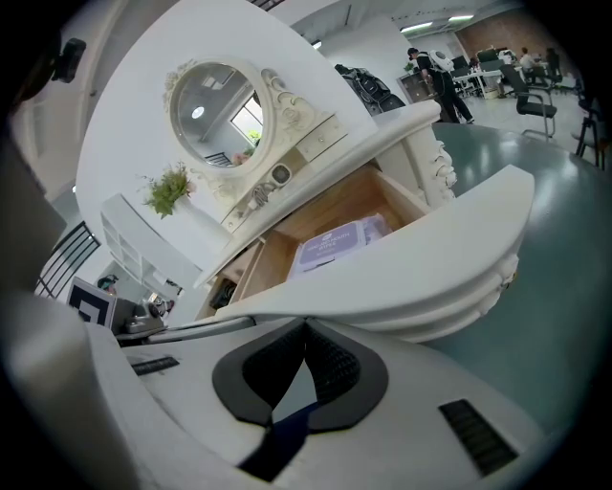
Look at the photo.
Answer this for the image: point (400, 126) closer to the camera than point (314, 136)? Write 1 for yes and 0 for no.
1
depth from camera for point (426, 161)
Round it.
20 centimeters
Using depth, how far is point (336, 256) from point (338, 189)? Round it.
19 centimeters
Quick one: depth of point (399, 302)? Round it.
8 centimeters
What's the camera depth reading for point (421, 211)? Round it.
12 centimeters
